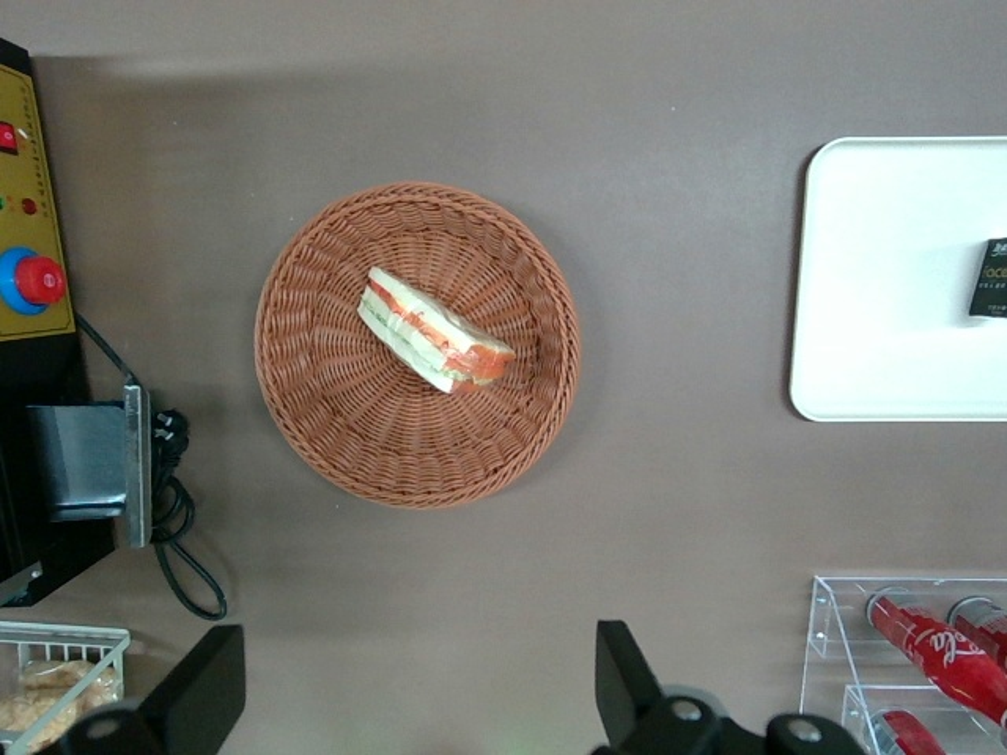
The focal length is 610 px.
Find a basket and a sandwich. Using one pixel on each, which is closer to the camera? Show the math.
Basket: pixel (315, 395), depth ≈ 58.2 cm
Sandwich: pixel (436, 331), depth ≈ 48.6 cm
Comparison: 48.6 < 58.2
Closer to the camera: sandwich
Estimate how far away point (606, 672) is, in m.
0.133
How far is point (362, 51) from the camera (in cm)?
56.1
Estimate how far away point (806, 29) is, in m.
0.550
